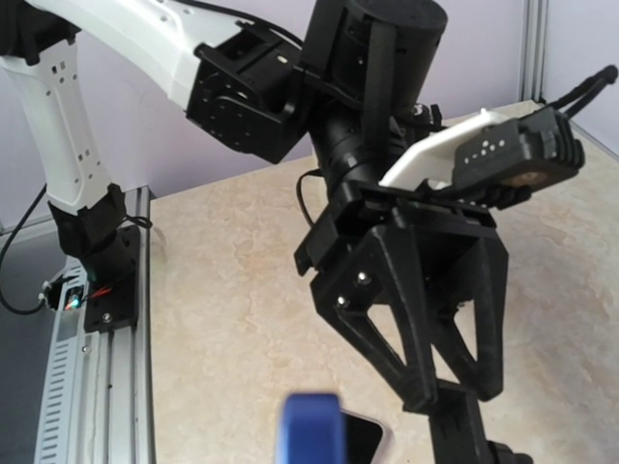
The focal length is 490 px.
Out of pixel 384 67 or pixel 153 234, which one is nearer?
pixel 384 67

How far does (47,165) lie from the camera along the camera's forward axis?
1.605 feet

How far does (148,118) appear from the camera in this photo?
0.76 m

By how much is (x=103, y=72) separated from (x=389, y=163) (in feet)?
1.95

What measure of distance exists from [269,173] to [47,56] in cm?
43.5

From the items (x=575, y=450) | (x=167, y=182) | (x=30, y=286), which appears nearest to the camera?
(x=575, y=450)

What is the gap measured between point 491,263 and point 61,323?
554 millimetres

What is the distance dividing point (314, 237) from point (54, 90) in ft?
1.07

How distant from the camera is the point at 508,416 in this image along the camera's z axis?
0.41 m

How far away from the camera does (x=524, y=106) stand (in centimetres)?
83.9

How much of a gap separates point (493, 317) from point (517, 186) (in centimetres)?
6.8

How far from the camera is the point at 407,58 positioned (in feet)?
0.81

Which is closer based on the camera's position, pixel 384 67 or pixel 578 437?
pixel 384 67

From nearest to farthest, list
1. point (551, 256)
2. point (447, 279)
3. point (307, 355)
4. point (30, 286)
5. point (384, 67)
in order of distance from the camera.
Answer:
point (384, 67)
point (447, 279)
point (307, 355)
point (551, 256)
point (30, 286)

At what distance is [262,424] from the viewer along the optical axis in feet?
1.49

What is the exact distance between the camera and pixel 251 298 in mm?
585

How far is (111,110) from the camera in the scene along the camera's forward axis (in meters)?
0.74

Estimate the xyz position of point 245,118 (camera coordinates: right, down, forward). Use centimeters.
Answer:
(-3.7, -7.1, 30.2)

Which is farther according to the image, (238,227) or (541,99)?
(541,99)

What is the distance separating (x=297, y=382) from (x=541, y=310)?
270 mm

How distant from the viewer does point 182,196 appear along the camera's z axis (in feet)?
2.58

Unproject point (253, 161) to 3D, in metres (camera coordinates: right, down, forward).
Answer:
(-0.090, -0.124, 0.859)

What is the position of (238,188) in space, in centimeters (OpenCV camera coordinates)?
(-10.5, -6.9, 77.5)
